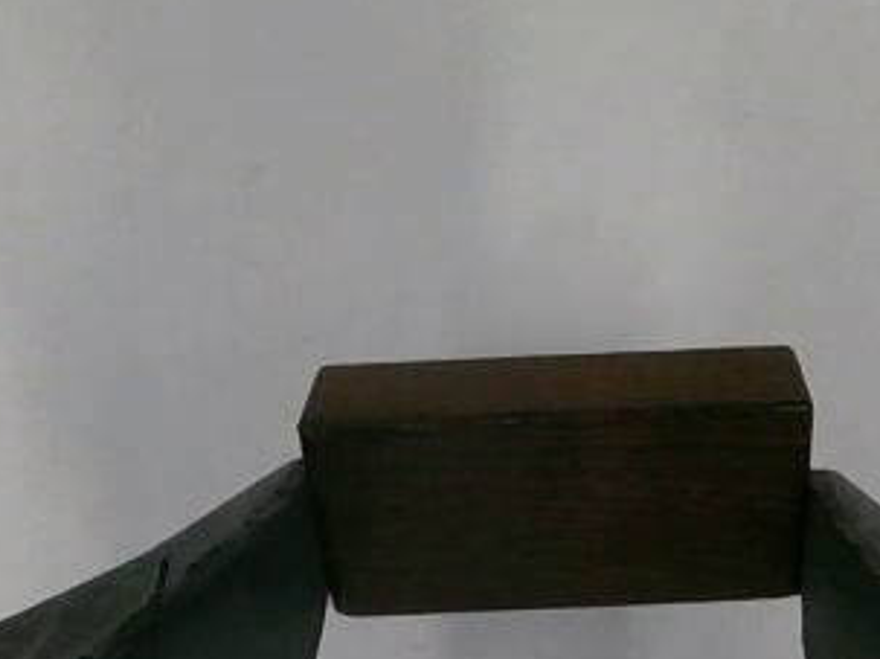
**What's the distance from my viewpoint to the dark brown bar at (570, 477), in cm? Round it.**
13 centimeters

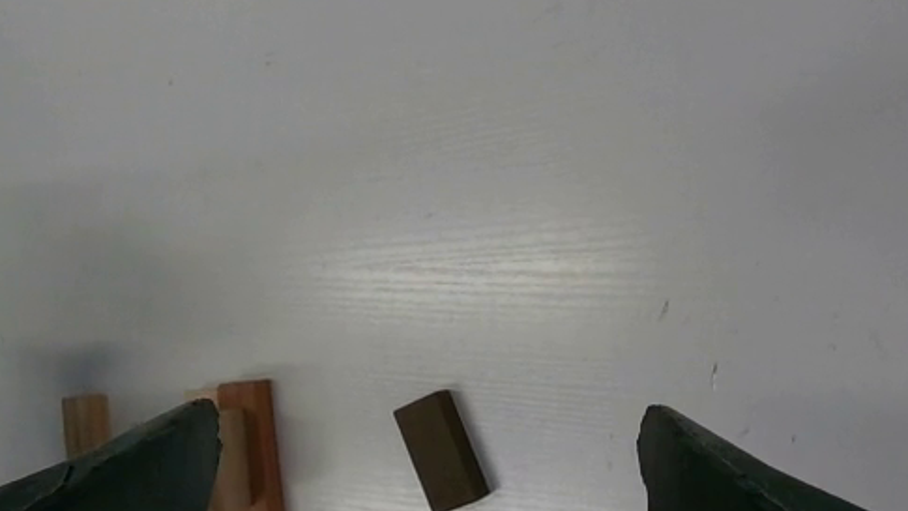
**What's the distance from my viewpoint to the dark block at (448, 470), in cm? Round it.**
38 centimeters

